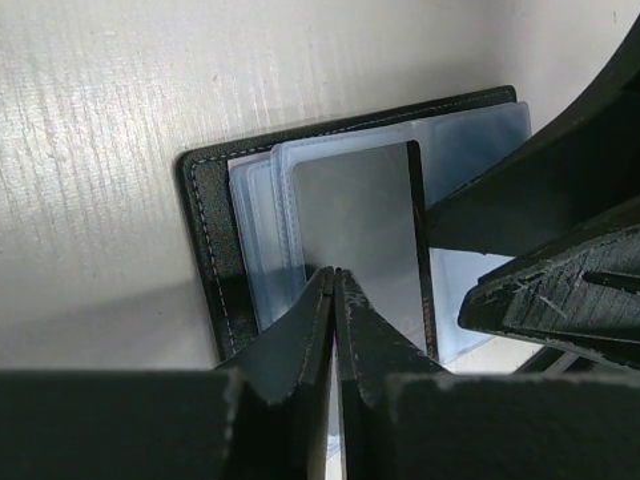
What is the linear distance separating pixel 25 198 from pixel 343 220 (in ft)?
0.264

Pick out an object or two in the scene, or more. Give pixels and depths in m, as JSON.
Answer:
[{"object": "grey card", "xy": [361, 225], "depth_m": 0.156}]

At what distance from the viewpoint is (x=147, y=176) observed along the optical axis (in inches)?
4.82

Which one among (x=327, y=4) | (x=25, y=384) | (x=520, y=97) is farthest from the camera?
(x=520, y=97)

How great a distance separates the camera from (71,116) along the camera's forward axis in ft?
0.361

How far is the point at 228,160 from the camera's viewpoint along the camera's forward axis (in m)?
0.133

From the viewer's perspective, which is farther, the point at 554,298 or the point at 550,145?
the point at 550,145

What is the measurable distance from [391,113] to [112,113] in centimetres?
9.2

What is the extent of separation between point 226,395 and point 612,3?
1.110 ft

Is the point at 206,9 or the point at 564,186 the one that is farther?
the point at 564,186

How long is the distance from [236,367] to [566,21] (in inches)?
9.94

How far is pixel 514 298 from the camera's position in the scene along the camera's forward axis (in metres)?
0.135

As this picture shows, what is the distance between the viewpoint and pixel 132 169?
12.0 cm

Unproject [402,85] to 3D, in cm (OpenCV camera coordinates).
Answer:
(2.8, -5.3, 17.6)

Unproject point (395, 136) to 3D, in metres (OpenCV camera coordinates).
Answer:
(0.024, -0.033, 0.164)

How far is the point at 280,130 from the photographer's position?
0.145 meters

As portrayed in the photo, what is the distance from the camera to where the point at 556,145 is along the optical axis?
16.9 cm

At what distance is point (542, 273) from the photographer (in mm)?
131
